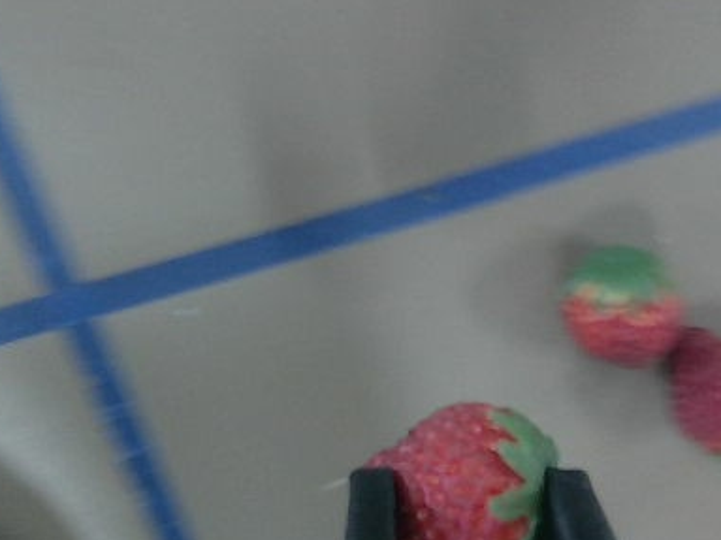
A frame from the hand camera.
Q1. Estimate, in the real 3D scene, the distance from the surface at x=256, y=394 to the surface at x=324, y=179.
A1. 6.0cm

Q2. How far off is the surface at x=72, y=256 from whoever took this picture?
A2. 22.1cm

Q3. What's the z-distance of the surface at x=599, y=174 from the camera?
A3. 23.3cm

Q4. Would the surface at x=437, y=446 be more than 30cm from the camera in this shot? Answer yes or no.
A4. No

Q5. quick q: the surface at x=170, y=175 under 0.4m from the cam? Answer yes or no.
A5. Yes

